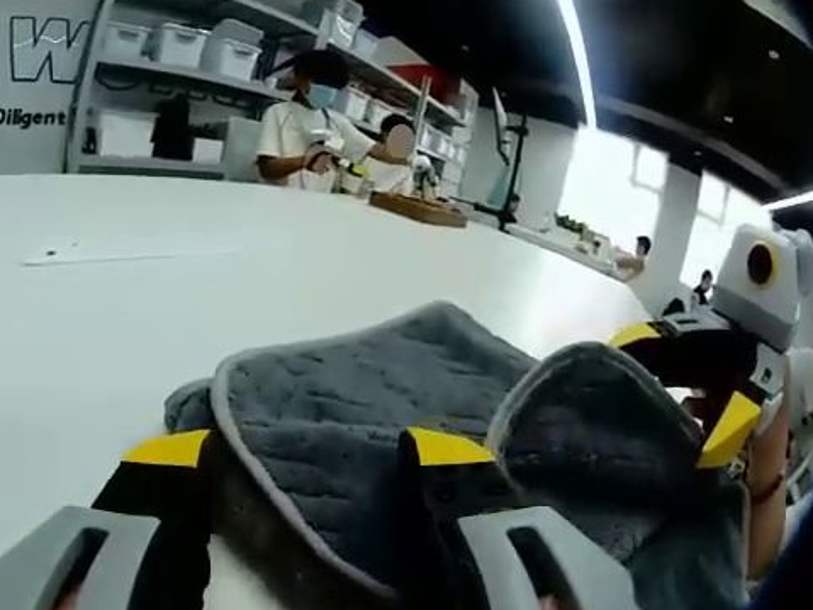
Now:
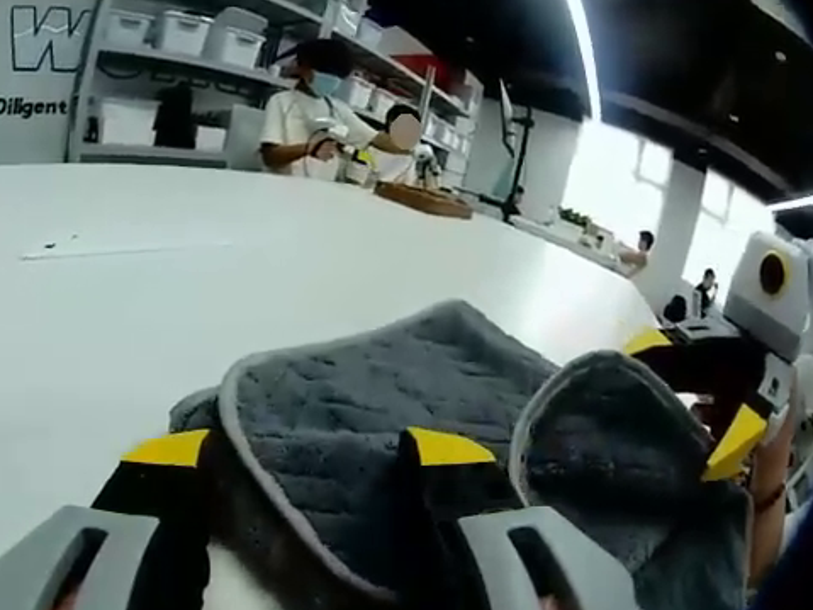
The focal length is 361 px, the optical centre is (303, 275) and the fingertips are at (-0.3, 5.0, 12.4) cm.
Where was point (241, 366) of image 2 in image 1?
[232, 361]
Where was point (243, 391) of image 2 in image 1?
[234, 383]
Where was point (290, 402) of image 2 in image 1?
[279, 395]
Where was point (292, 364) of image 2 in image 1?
[281, 360]
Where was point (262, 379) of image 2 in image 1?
[252, 373]
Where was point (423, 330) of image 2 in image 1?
[410, 330]
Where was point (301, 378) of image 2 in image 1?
[289, 373]
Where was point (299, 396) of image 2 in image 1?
[287, 390]
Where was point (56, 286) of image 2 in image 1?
[55, 291]
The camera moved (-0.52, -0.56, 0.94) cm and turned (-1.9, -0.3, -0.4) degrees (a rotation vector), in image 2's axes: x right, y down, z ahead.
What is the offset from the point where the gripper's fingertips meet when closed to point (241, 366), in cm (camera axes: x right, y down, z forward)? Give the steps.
In image 1: (232, 361)
Lens distortion: small
Corrected for the turn = (232, 361) rotated by (1.9, 0.3, 0.4) degrees = (234, 348)
Disparity in y = 348 − 366 = -18 px
Pixels from centre = 348 − 275 = 73 px
Depth = (focal length × move down − pixels from centre × move ahead) / disparity = (361 × (-0.56) − 73 × 0.94) / (-18) = (-202.16 − 68.62) / (-18) = -270.78 / (-18) = 15.0 cm
Right of the camera = (x − centre x) × depth / focal length = (241 − 303) × 15.0 / 361 = -2.6 cm
Down from the camera = (y − centre y) × depth / focal length = (366 − 275) × 15.0 / 361 = 3.8 cm
From the fingertips = (right, down, depth) − fingertips = (-2.6, 3.8, 15.0) − (-0.3, 5.0, 12.4) = (-2.3, -1.2, 2.6) cm
If I closed now, would that point be between the fingertips? no
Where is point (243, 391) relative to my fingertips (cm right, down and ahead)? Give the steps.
In image 1: (234, 383)
Lens distortion: small
Corrected for the turn = (234, 383) rotated by (1.9, 0.3, 0.4) degrees = (236, 370)
Disparity in y = 370 − 391 = -21 px
Pixels from centre = 370 − 275 = 95 px
Depth = (focal length × move down − pixels from centre × move ahead) / disparity = (361 × (-0.56) − 95 × 0.94) / (-21) = (-202.16 − 89.3) / (-21) = -291.46 / (-21) = 13.9 cm
Right of the camera ≈ -2.4 cm
Down from the camera ≈ 4.7 cm
From the fingertips = (right, down, depth) − fingertips = (-2.4, 4.7, 13.9) − (-0.3, 5.0, 12.4) = (-2.1, -0.3, 1.5) cm
If I closed now, would that point be between the fingertips? maybe
